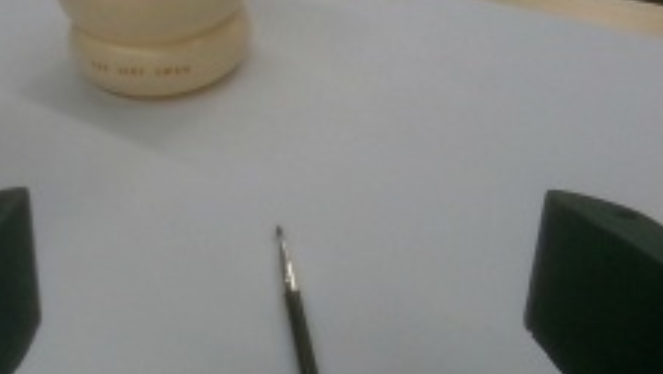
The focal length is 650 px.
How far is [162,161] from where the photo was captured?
0.295 metres

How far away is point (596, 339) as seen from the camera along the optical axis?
93 millimetres

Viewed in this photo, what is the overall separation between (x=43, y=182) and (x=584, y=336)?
9.77 inches

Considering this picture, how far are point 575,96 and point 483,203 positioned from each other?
0.106m

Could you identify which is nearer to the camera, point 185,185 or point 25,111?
point 185,185

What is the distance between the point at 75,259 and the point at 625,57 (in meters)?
0.314

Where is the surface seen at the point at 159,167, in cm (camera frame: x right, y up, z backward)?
(-8.0, 0.9, -29.3)

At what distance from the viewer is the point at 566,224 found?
0.320 feet

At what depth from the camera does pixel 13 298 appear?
82 millimetres

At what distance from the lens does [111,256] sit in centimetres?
24.8

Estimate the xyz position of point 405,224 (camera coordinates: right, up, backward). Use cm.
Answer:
(2.9, -1.5, -27.4)

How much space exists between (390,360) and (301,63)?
19.9 cm

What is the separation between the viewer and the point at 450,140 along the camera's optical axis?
0.320m

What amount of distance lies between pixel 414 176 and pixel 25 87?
215 millimetres

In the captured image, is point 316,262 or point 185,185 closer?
point 316,262

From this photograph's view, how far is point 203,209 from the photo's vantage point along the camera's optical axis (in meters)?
0.272

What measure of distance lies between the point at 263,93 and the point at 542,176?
14.2 cm

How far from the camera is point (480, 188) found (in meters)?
0.294

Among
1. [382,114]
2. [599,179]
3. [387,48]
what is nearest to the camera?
[599,179]

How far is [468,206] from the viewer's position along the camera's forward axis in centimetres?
28.4

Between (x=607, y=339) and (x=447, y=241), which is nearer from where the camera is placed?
(x=607, y=339)

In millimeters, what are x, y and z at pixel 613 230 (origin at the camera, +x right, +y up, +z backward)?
(36, -5, -90)

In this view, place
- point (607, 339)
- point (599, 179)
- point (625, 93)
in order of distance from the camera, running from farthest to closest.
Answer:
point (625, 93) → point (599, 179) → point (607, 339)
